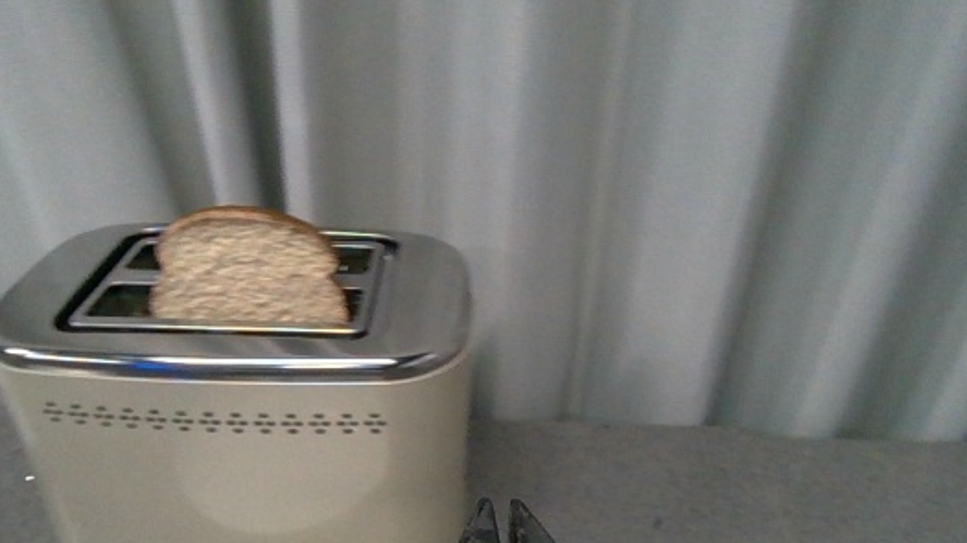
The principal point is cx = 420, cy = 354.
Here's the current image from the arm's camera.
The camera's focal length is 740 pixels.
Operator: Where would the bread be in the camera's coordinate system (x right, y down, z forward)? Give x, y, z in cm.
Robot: [-9.6, -4.8, 37.6]
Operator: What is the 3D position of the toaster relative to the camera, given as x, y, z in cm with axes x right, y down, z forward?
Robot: [-8.9, 5.4, 37.2]
